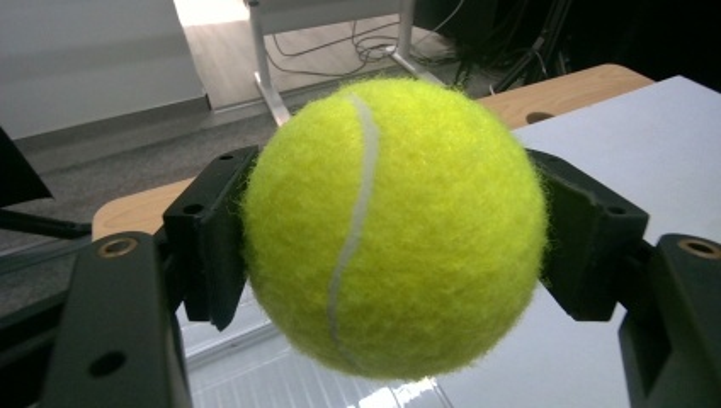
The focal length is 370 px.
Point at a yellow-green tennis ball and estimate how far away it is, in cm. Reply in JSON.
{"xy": [393, 208], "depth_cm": 6.8}
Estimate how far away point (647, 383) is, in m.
0.067
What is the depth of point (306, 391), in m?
0.231
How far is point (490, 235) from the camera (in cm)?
7.0
